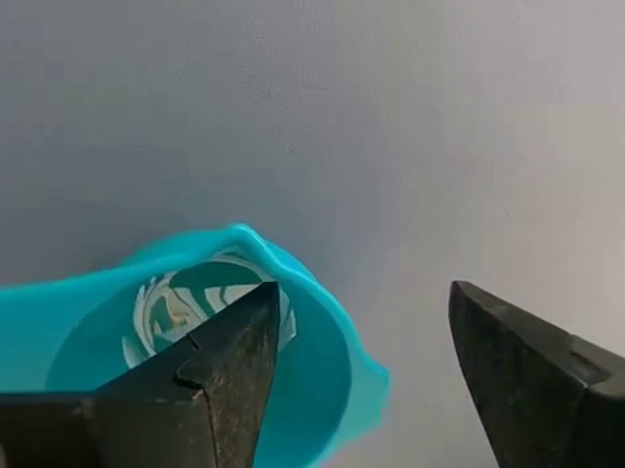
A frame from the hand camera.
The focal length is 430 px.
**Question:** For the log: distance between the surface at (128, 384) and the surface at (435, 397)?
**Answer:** The straight-line distance between the surface at (128, 384) and the surface at (435, 397) is 11.5 centimeters.

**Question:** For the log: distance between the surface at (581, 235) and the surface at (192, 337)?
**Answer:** The straight-line distance between the surface at (581, 235) and the surface at (192, 337) is 12.8 centimeters.

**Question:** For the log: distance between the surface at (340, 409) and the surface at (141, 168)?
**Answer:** The straight-line distance between the surface at (340, 409) and the surface at (141, 168) is 7.5 centimeters.

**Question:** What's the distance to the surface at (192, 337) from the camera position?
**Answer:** The z-distance from the camera to the surface at (192, 337) is 7.7 centimeters.

